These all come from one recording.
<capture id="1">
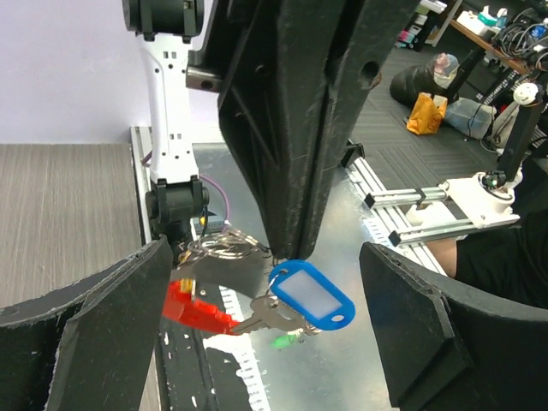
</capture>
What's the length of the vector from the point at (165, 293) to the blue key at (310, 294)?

6.1 centimeters

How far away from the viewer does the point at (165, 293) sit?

14.0 centimeters

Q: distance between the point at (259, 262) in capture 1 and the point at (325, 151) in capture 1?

5.6 centimeters

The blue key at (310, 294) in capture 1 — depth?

14.5 centimeters

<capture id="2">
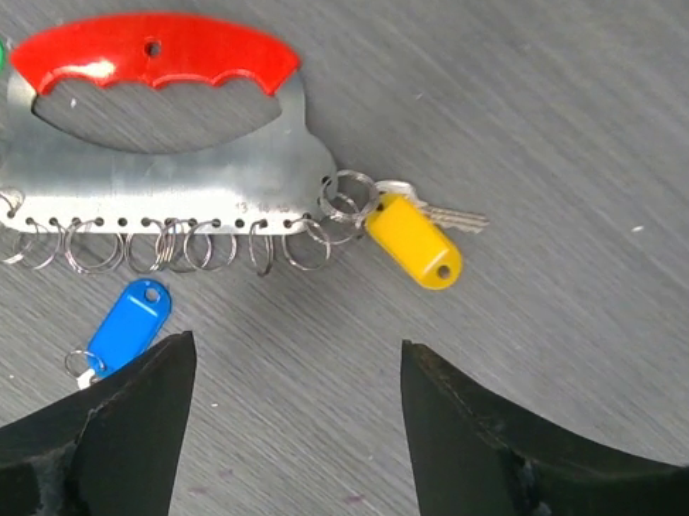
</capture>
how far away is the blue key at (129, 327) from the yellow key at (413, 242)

12.9 centimeters

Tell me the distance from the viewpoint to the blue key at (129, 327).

23.7 centimeters

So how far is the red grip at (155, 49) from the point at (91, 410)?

18.2 centimeters

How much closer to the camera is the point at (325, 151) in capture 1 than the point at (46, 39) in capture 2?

8.8 centimeters

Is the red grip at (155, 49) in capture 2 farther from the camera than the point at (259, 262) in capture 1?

yes

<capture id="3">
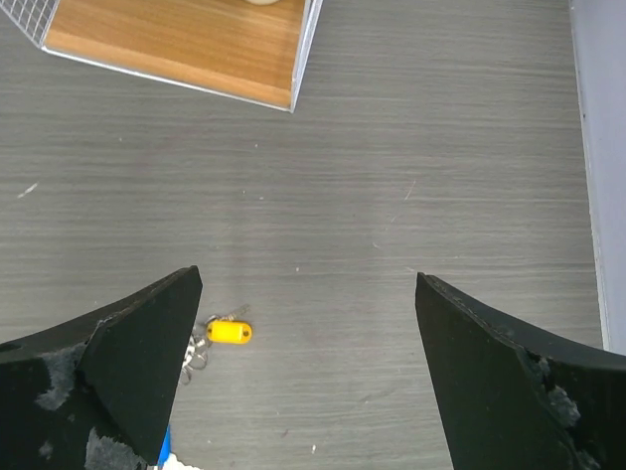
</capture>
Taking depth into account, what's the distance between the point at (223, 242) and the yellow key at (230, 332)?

9.8 centimeters

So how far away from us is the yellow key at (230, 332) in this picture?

41.6 centimeters

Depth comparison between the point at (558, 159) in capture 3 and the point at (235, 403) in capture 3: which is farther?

the point at (558, 159) in capture 3

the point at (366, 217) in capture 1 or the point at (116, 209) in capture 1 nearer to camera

the point at (116, 209) in capture 1

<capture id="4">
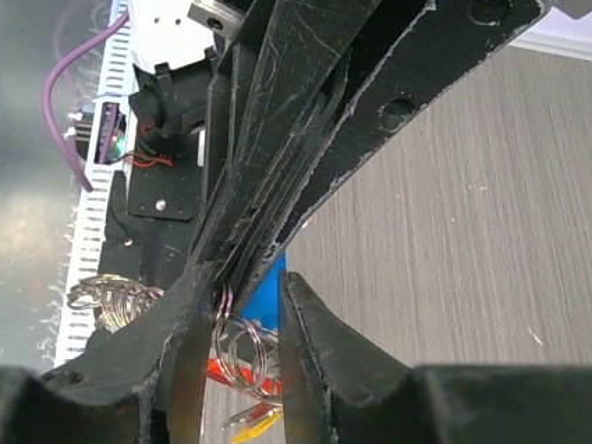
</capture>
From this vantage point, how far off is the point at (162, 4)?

42.9 centimeters

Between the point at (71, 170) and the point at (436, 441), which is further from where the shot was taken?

the point at (71, 170)

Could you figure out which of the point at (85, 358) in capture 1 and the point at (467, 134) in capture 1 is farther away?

the point at (467, 134) in capture 1

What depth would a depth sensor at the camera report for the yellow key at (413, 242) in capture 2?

23.9 centimeters

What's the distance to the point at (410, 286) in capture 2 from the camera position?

24.9 centimeters

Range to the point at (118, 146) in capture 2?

23.3 centimeters

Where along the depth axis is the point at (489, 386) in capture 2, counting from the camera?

25.7 centimeters

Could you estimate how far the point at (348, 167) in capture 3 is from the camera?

46.6 centimeters

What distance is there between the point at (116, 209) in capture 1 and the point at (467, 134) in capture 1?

342.9 centimeters

